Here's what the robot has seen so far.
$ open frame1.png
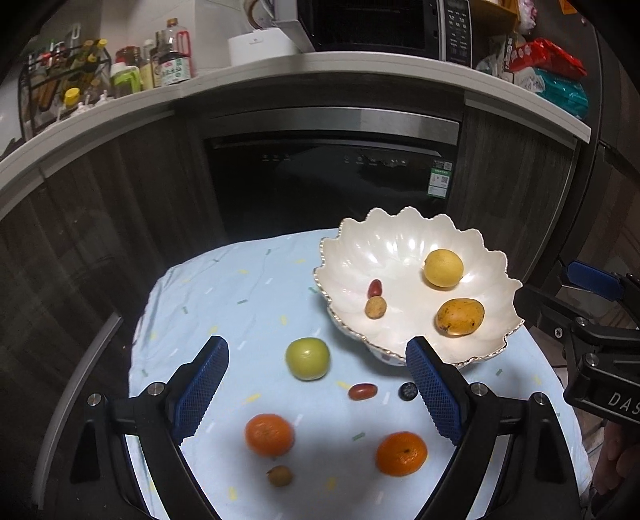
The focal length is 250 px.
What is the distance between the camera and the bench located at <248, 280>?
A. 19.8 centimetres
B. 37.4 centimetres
B

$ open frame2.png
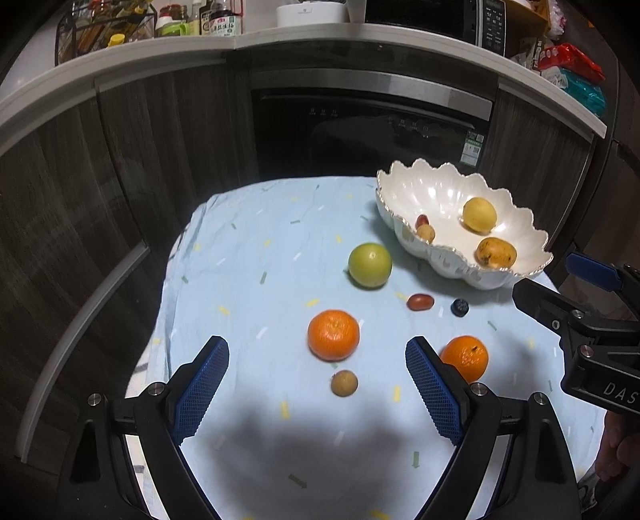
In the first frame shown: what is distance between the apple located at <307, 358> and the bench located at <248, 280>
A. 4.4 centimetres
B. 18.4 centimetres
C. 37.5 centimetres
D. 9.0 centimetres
B

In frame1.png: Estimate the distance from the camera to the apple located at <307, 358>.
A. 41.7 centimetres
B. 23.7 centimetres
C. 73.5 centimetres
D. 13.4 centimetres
B

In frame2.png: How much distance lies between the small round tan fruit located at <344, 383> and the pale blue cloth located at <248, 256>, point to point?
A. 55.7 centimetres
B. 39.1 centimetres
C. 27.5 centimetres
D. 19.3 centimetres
D

